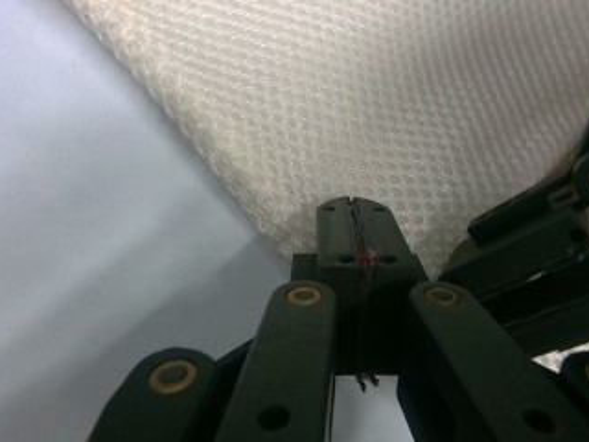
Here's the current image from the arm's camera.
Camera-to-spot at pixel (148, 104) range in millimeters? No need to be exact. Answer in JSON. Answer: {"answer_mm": 112}
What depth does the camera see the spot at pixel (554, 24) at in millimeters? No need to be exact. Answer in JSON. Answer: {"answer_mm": 135}
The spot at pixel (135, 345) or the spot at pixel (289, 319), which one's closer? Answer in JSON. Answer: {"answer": "spot at pixel (289, 319)"}
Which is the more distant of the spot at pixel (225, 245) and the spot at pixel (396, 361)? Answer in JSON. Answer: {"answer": "spot at pixel (225, 245)"}
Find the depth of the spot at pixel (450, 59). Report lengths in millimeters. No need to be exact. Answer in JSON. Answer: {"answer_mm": 130}
